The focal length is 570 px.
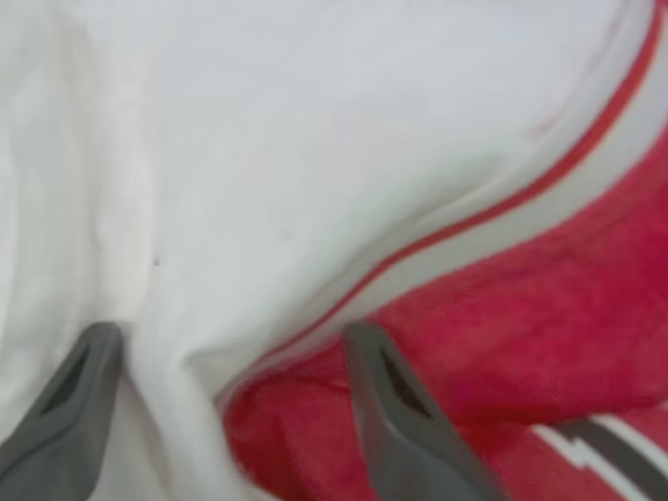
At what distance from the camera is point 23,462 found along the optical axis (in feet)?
0.24

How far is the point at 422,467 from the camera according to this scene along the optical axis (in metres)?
0.08

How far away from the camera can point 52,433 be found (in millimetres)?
78

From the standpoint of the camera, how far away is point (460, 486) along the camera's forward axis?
0.08 meters
